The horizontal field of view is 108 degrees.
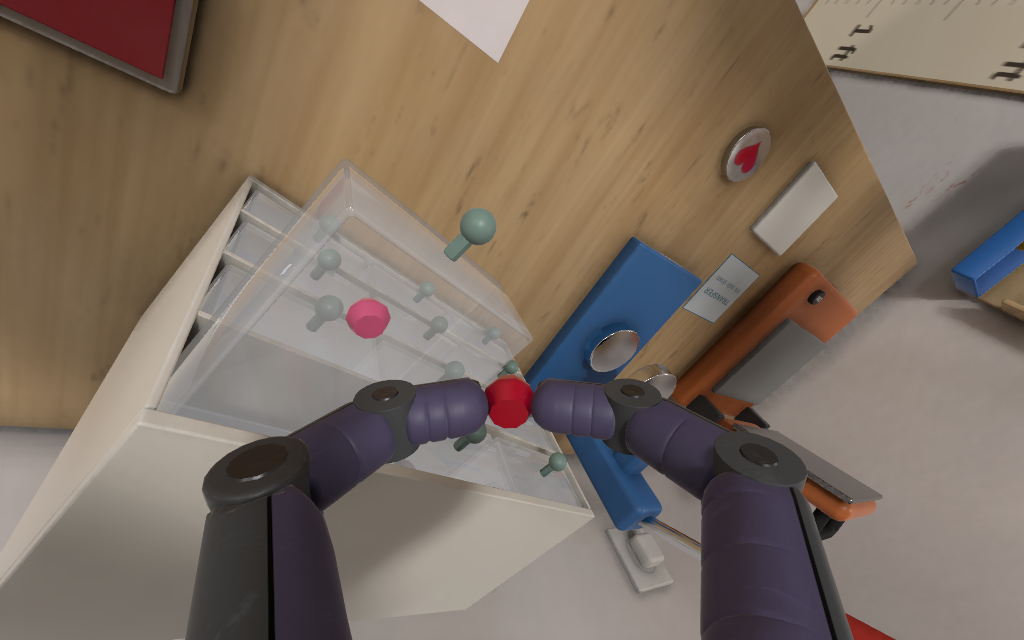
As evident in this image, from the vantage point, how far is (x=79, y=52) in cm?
18.9

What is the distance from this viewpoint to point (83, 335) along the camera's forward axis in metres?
0.269

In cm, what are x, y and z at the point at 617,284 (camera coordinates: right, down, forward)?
(11.3, -3.8, 40.4)

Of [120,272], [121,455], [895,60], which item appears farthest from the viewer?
[895,60]

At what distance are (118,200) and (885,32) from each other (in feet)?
4.302

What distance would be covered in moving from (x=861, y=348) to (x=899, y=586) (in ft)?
1.307

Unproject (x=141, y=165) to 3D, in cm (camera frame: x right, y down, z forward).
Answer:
(-22.0, -9.2, 22.4)

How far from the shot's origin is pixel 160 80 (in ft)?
0.644

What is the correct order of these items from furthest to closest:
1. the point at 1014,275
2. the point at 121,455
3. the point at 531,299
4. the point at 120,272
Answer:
the point at 1014,275 > the point at 531,299 > the point at 120,272 > the point at 121,455

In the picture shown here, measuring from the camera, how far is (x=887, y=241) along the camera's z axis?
58.4cm

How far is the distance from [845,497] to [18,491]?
770 millimetres

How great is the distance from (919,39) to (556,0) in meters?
1.013

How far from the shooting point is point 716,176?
1.258 ft

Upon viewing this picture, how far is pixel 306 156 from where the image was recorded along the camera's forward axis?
9.83 inches

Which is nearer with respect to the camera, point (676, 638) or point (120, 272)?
point (120, 272)

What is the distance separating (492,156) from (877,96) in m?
1.007

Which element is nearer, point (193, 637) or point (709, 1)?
point (193, 637)

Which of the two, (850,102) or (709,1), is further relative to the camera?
(850,102)

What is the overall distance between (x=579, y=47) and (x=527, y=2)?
0.047 m

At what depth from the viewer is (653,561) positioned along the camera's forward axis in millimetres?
521

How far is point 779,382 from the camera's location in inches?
25.66

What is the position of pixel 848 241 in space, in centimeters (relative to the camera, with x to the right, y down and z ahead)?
(48.6, -11.3, 54.5)

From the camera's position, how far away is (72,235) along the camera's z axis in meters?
0.232
